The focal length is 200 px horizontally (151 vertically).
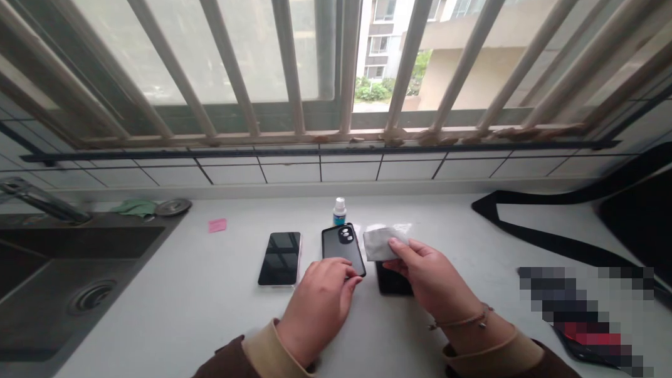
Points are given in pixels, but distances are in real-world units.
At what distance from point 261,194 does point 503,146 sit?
0.616 meters

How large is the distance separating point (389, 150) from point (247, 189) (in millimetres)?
393

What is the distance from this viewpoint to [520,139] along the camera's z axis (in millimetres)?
488

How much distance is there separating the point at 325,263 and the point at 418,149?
15.57 inches

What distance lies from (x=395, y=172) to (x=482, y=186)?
24.7 cm

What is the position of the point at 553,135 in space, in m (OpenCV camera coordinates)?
(0.469, -0.152, 0.490)

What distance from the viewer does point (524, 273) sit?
0.377m

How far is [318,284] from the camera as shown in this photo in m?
0.250

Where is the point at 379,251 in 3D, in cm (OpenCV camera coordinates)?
(7.1, 13.9, 33.0)

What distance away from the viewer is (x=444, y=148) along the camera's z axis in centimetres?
49.7

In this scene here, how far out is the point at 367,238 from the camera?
0.347m

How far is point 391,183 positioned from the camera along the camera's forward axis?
56.9 cm

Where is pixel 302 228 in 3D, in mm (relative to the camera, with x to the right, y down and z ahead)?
(-82, 125, 464)

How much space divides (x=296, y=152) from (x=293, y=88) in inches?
6.21

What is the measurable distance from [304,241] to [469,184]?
1.601 feet

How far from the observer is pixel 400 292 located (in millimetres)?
339

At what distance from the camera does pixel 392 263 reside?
0.355 m

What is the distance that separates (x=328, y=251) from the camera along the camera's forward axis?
390 mm
